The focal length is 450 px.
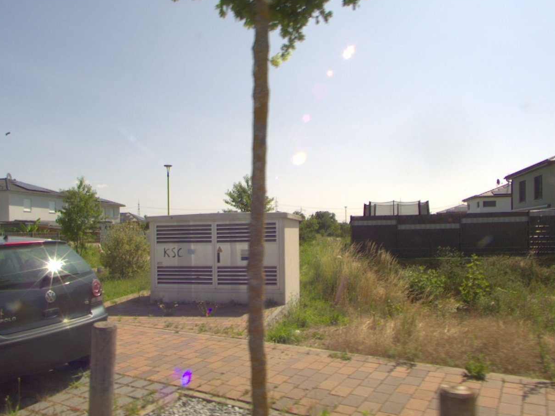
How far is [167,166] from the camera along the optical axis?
2638cm

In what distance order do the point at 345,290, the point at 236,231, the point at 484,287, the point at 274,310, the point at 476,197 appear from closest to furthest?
the point at 274,310 → the point at 236,231 → the point at 345,290 → the point at 484,287 → the point at 476,197

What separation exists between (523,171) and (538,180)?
556 cm

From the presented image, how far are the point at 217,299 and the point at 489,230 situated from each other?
14.6m

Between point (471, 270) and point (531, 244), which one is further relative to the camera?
point (531, 244)

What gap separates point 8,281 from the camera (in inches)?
157

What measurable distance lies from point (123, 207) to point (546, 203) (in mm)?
52946

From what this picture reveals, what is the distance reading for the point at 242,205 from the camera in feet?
89.8

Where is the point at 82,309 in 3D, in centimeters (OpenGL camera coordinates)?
(-194, -96, -427)

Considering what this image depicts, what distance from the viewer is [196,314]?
773cm

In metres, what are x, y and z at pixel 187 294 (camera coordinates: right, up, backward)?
(-1.82, -1.67, -8.79)

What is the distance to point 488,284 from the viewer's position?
47.3ft

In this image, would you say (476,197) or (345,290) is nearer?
(345,290)

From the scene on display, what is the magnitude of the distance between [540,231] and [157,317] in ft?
56.1

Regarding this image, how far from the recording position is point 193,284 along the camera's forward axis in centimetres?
880

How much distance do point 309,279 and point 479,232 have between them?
10.5 meters

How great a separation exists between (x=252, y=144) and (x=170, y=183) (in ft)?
82.3

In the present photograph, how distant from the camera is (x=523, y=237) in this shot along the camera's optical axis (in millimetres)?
19073

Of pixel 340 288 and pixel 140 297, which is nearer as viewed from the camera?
pixel 140 297

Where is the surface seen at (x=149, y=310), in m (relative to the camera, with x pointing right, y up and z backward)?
(-2.39, -1.84, -8.10)

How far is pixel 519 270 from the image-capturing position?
55.5ft

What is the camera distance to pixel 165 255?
8.93 meters

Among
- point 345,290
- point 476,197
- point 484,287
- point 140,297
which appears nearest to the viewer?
point 140,297
